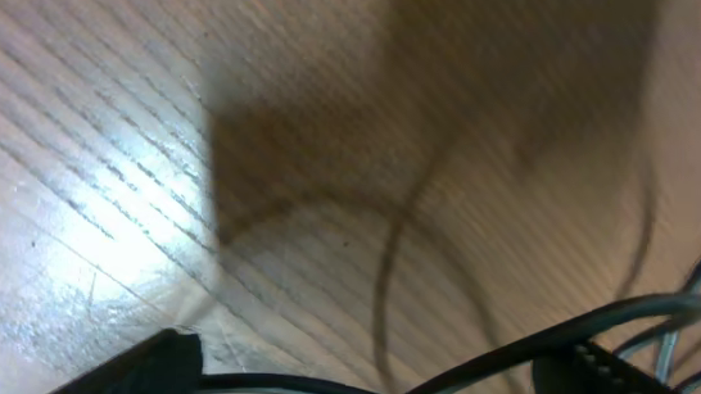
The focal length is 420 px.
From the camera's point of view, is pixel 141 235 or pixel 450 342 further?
pixel 450 342

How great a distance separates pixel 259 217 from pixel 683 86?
154 mm

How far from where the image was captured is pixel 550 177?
144 mm

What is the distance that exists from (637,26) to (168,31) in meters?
0.15

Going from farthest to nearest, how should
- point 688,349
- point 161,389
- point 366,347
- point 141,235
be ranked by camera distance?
point 688,349 > point 366,347 > point 141,235 > point 161,389

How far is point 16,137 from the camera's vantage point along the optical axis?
117 mm

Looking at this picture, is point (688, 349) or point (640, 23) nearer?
point (640, 23)

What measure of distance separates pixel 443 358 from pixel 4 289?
0.15 metres

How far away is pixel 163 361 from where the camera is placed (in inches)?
3.44

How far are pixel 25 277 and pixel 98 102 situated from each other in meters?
0.06

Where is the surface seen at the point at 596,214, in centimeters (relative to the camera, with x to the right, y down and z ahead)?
(9.2, 0.7, 15.2)

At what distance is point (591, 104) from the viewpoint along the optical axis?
139 millimetres

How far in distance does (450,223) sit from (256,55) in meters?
0.08

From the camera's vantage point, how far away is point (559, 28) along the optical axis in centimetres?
13.0

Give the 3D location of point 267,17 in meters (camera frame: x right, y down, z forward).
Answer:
(-0.023, -0.050, 0.118)

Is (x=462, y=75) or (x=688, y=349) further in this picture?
(x=688, y=349)

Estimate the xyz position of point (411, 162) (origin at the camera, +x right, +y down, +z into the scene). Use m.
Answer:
(0.020, -0.011, 0.135)

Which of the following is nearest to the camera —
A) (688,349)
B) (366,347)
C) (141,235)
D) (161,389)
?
(161,389)

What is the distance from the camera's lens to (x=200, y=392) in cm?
14.7

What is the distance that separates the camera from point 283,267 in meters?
0.14

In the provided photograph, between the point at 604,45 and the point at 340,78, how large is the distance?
0.09 meters

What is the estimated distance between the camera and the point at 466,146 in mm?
137

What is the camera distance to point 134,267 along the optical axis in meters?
0.13
